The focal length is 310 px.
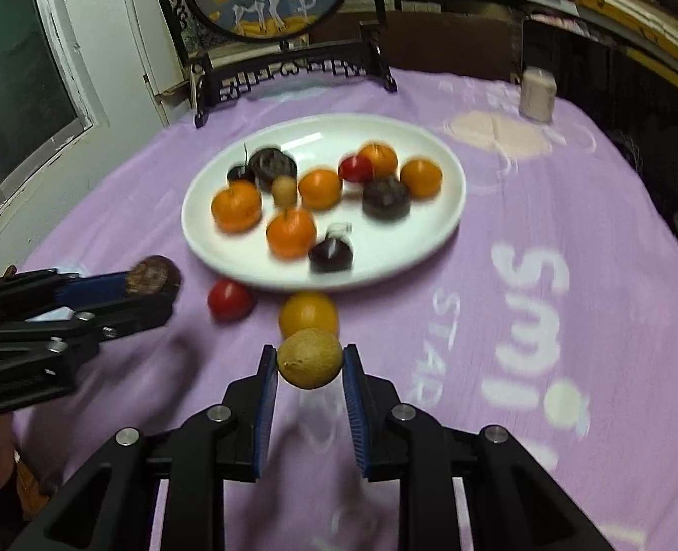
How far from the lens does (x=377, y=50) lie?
473mm

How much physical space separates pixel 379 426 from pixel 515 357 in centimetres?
14.1

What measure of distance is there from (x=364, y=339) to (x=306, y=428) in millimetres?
66

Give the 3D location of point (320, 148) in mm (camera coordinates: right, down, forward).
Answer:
(-19, -146, 335)

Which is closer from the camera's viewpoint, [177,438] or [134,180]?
[177,438]

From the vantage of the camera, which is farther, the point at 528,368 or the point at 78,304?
the point at 528,368

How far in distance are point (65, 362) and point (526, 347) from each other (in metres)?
0.241

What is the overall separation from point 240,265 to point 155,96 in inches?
57.81

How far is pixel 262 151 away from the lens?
0.999 ft

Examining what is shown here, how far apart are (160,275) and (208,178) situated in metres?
0.183

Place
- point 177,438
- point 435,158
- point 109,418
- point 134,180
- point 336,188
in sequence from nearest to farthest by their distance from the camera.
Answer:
1. point 177,438
2. point 109,418
3. point 336,188
4. point 435,158
5. point 134,180

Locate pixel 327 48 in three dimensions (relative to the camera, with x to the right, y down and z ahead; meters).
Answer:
(-0.011, -0.438, 0.478)

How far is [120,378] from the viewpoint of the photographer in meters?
0.178

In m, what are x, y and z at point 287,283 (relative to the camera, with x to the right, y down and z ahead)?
(-0.031, 0.005, 0.183)

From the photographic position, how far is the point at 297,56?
0.482 metres

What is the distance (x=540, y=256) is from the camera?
0.717ft

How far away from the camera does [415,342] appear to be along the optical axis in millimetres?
188

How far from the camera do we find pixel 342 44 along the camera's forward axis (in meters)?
0.477

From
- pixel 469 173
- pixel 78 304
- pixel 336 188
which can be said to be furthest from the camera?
pixel 469 173

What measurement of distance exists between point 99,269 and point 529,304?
1.303ft

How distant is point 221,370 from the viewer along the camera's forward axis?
18.4 centimetres

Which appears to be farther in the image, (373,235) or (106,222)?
(106,222)

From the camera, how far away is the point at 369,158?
249 millimetres
